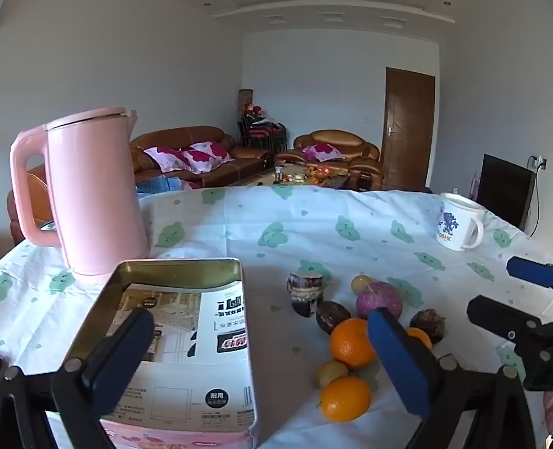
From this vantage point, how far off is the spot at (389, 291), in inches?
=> 9.3 in
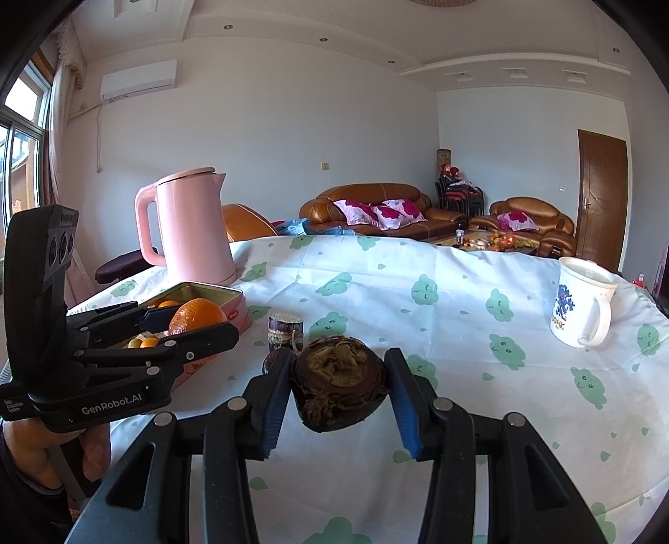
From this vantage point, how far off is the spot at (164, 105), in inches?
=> 61.0 in
